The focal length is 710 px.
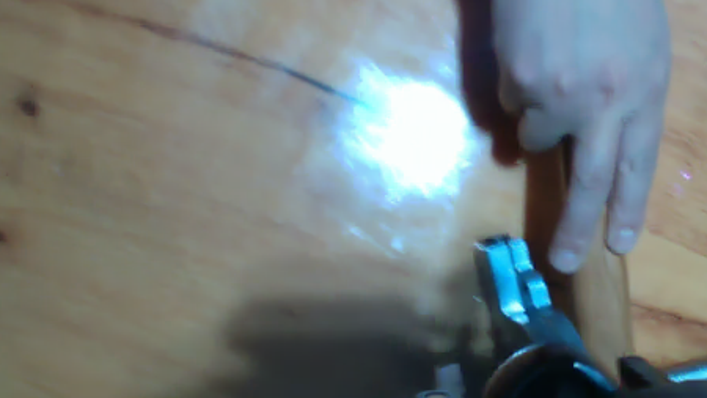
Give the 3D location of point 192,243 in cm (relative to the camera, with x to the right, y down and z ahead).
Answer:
(-9.1, 2.5, 41.4)

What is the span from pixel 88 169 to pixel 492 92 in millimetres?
233

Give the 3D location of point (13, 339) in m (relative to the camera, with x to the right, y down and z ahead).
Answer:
(-0.187, 0.078, 0.413)

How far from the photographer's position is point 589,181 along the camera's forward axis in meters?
0.339

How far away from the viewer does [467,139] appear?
41.5cm

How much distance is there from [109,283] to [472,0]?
0.263 metres

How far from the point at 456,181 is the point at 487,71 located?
0.068 m

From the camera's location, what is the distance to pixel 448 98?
415 mm

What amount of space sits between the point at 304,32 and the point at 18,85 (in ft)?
0.520

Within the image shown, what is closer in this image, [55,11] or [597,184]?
[597,184]

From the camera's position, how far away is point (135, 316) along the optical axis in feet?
1.357

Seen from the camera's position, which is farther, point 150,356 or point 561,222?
point 150,356

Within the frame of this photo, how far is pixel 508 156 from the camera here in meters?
0.415

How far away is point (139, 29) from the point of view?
412 mm

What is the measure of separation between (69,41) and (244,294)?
169 mm

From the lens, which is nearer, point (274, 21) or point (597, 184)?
point (597, 184)

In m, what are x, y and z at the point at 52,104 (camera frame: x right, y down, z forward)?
(-0.165, -0.052, 0.412)

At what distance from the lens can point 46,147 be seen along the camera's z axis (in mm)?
412

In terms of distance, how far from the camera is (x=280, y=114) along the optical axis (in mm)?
414

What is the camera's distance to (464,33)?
0.415 m

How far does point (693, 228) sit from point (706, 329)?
6.2 centimetres
